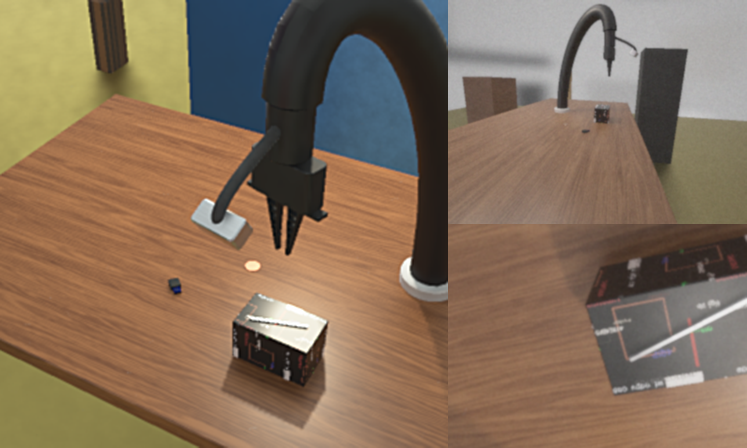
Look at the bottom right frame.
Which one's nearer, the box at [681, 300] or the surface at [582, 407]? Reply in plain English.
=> Should be the box at [681, 300].
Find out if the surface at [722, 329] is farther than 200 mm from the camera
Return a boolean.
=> true
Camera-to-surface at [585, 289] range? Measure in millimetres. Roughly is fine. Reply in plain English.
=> I'd say 332 mm.
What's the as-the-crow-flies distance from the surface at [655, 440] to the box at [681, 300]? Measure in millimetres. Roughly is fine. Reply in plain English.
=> Roughly 179 mm.
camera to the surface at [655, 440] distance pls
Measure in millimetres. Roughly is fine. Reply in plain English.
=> I'd estimate 389 mm.
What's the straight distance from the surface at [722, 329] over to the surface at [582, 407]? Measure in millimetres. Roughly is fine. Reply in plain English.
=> 168 mm or so.
